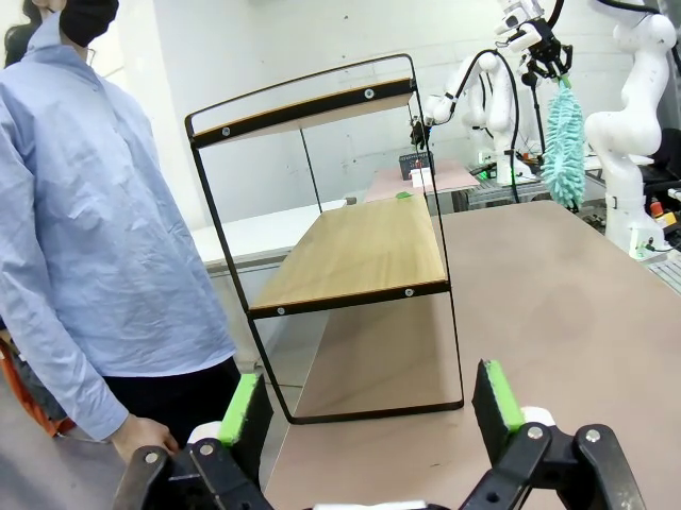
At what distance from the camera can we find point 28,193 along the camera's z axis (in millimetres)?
388

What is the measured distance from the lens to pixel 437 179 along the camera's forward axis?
210.2 centimetres

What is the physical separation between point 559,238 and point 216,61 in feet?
7.92

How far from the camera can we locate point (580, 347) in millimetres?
427

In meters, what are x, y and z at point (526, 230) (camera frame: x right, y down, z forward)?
(0.446, -0.075, 0.853)

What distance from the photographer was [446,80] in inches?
126.25

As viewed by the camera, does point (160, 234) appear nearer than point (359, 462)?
No

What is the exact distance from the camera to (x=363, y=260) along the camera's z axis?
44.0 centimetres

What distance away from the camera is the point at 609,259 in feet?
2.01

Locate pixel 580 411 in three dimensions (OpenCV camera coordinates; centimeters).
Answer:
(25.6, 16.2, 33.4)

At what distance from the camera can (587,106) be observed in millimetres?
3107

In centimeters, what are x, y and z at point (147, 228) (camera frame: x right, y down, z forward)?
(-30.1, -5.0, 54.7)

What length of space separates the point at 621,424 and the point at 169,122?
2.14 m

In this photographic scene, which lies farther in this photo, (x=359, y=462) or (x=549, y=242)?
(x=549, y=242)

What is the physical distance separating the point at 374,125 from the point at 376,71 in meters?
0.53

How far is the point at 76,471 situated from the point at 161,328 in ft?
6.54

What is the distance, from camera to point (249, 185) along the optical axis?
2.64 meters

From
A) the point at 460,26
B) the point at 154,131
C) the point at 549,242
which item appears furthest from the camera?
the point at 460,26

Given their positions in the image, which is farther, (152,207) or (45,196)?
(152,207)

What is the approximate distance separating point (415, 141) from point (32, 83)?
2089mm

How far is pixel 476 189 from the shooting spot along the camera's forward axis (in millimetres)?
2007

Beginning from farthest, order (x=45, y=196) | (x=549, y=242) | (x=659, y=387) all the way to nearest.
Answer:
(x=549, y=242) > (x=45, y=196) > (x=659, y=387)

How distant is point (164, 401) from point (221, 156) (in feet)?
6.49
